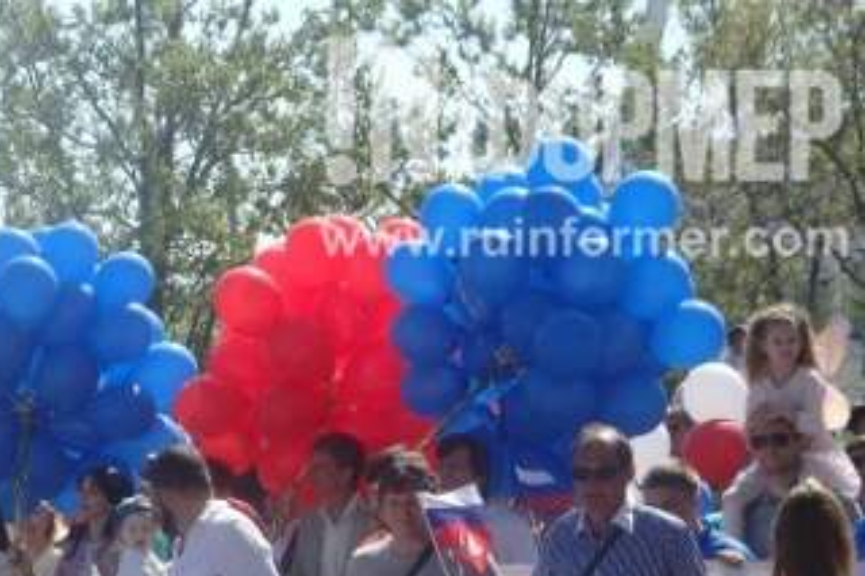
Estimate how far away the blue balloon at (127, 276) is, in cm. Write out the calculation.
Edge pixels: (92, 279), (155, 279)
Actual span ≈ 28.9 cm
Span in the image = 155 − 92 = 63 px
Focal length ≈ 3380 px
Depth = focal length × actual span / span in the image = 3380 × 28.9 / 63 = 1550.5 cm
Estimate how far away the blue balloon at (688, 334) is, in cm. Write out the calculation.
Edge pixels: (651, 335), (726, 335)
Actual span ≈ 31.6 cm
Span in the image = 726 − 651 = 75 px
Depth = focal length × actual span / span in the image = 3380 × 31.6 / 75 = 1424.1 cm
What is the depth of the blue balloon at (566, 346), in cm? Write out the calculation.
Edge pixels: (531, 343), (601, 343)
Actual span ≈ 29.2 cm
Span in the image = 601 − 531 = 70 px
Depth = focal length × actual span / span in the image = 3380 × 29.2 / 70 = 1409.9 cm
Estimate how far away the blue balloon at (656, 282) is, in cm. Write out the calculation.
Edge pixels: (621, 292), (693, 292)
Actual span ≈ 30.3 cm
Span in the image = 693 − 621 = 72 px
Depth = focal length × actual span / span in the image = 3380 × 30.3 / 72 = 1422.4 cm
